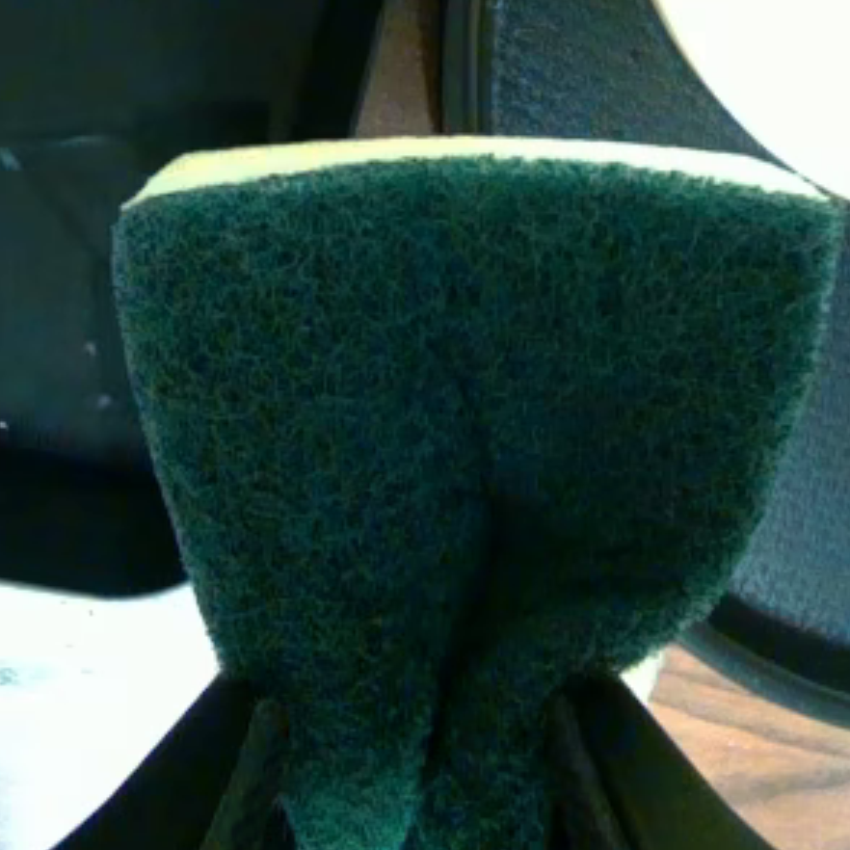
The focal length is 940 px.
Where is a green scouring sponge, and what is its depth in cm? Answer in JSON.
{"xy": [472, 331], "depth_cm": 7.6}
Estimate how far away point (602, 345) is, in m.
0.07
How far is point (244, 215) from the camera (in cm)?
7.1
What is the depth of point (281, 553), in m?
0.08
